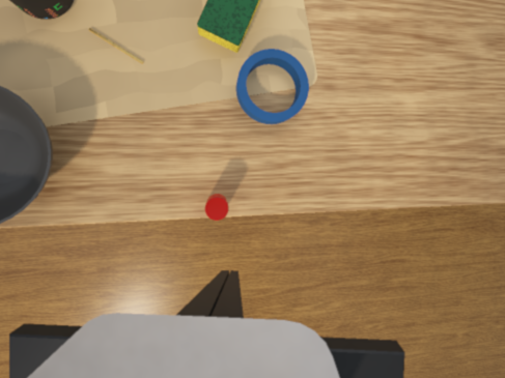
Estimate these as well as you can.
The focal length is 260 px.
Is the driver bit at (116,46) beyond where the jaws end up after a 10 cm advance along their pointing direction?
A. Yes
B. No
A.
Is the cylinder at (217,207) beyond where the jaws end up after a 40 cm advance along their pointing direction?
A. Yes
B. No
B.
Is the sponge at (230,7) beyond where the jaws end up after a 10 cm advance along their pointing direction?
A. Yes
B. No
A.
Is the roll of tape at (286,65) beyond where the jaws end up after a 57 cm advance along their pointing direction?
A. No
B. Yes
A.
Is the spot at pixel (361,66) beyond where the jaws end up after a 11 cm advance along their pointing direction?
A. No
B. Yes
B.
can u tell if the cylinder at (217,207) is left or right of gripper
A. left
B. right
A.
